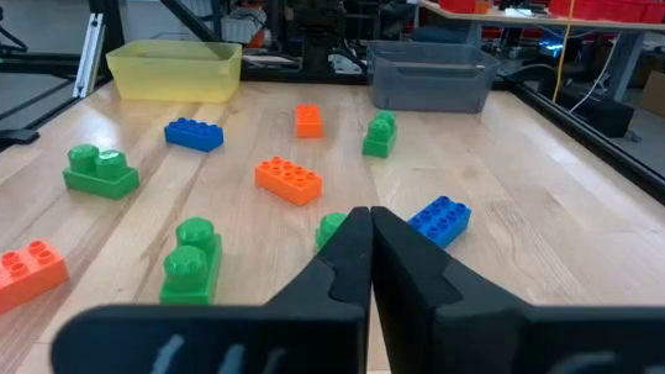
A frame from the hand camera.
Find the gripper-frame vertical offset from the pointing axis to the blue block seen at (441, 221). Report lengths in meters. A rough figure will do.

Go 0.11m down.

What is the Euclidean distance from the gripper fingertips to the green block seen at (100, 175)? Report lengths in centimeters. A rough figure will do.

The gap is 34cm.

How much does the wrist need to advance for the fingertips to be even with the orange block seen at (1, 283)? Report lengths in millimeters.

Roughly 111mm ahead of the tips.

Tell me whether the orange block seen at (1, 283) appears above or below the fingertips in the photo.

The orange block seen at (1, 283) appears below the fingertips in the photo.

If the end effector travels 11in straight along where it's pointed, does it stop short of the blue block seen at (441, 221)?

no

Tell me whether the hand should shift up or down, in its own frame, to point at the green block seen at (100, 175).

Move the gripper down.

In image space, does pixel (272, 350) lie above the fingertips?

No.

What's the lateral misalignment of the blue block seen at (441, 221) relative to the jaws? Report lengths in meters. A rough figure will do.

0.08m right, more or less.

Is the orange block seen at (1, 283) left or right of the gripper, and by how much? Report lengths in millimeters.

218mm left, roughly.

